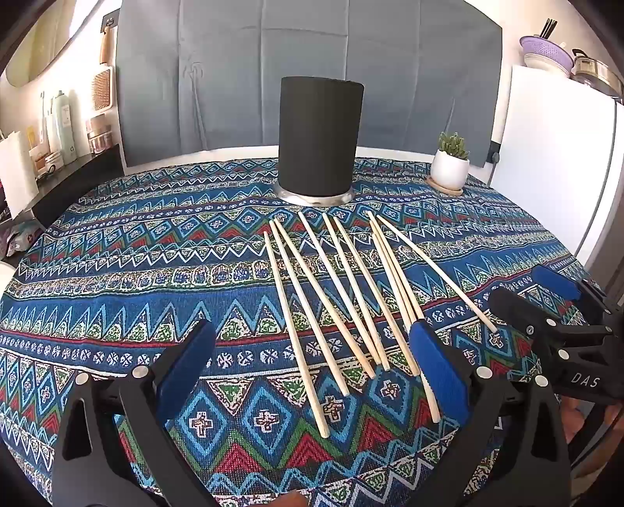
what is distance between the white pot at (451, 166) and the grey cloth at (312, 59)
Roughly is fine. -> Approx. 395 millimetres.
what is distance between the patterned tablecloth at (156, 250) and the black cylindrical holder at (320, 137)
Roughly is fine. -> Approx. 222 millimetres.
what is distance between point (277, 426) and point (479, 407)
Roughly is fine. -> Approx. 102 millimetres.
